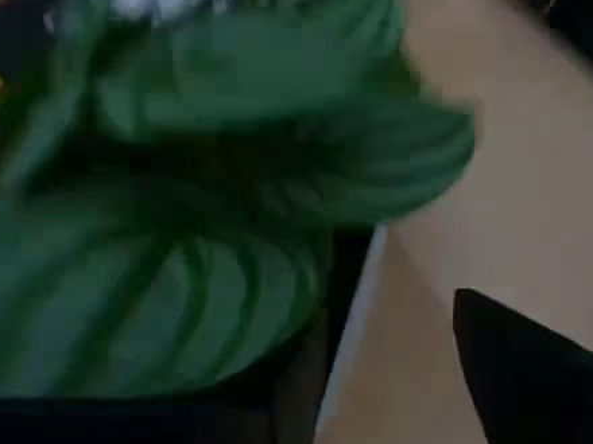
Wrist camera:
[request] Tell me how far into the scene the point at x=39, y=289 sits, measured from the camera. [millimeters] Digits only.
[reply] 82
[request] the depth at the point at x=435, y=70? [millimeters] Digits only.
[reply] 190
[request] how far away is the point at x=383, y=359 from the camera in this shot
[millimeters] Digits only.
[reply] 157
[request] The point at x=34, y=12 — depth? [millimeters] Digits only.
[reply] 237
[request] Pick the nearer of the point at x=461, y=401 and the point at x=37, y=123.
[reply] point at x=37, y=123
